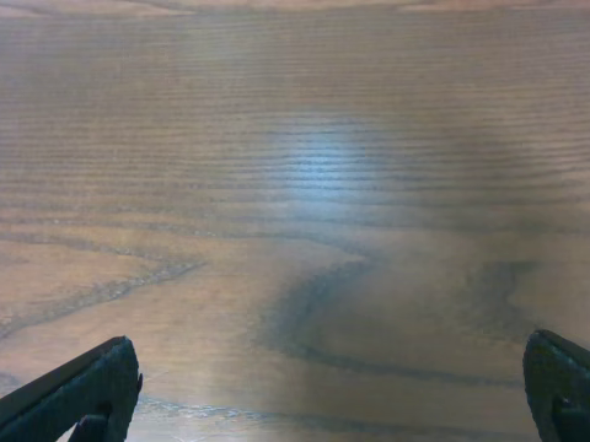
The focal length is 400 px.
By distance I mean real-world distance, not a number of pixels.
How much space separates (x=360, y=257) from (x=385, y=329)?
0.036 metres

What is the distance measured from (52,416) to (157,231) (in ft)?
0.457

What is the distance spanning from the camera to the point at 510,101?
0.731 ft

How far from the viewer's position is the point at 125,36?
0.269 m

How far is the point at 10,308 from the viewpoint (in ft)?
0.634

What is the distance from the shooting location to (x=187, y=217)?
20.7 cm

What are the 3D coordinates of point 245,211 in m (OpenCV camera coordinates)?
(-0.025, -0.005, 0.206)

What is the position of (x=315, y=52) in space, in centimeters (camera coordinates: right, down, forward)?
(1.3, -10.7, 25.1)

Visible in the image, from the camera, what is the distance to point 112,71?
10.07 inches

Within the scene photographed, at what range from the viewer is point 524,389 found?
159mm

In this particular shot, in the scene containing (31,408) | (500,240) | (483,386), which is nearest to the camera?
(31,408)

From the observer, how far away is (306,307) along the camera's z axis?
7.17 inches

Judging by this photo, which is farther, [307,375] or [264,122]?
[264,122]

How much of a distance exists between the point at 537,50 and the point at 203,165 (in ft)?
0.709

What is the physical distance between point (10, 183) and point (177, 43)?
129 millimetres

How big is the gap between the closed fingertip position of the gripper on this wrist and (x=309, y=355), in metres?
0.082

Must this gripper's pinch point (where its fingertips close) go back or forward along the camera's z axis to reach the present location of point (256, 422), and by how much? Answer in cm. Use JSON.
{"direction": "forward", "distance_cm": 6.9}

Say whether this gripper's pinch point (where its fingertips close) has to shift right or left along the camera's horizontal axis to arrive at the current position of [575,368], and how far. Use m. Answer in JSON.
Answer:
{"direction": "right", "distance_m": 0.047}

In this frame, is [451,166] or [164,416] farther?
[451,166]

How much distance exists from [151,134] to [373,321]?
6.26 inches

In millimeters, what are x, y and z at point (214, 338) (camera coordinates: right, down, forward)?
(-35, 52, 180)

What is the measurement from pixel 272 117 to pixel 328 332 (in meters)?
0.125

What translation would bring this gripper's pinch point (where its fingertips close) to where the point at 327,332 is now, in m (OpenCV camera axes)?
(0.008, 0.015, 0.082)

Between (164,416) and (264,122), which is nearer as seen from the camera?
(164,416)

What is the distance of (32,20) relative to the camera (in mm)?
282

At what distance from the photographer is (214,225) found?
20.4 centimetres

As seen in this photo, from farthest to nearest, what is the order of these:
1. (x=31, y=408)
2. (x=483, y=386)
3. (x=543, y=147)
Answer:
1. (x=543, y=147)
2. (x=483, y=386)
3. (x=31, y=408)
